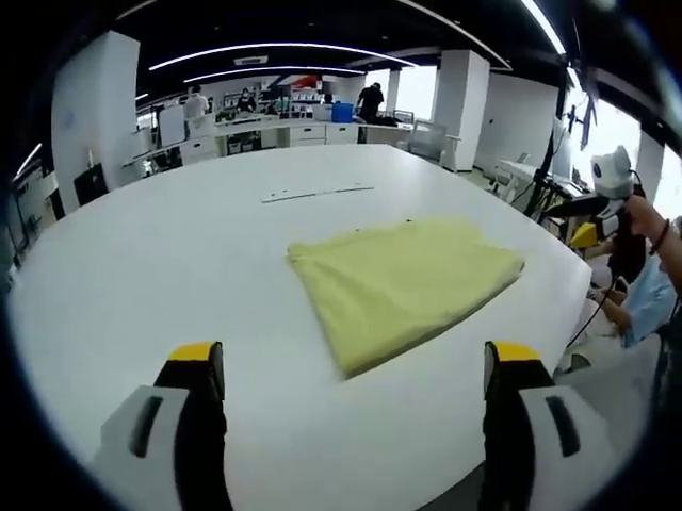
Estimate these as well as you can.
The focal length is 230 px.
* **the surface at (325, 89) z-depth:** 4.6 m.
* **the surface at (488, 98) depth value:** 3.2 m.
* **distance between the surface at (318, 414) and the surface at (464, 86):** 4.6 m.
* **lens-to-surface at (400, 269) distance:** 0.3 m.
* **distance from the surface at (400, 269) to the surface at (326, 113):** 2.7 m.
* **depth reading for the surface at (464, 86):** 2.8 m.
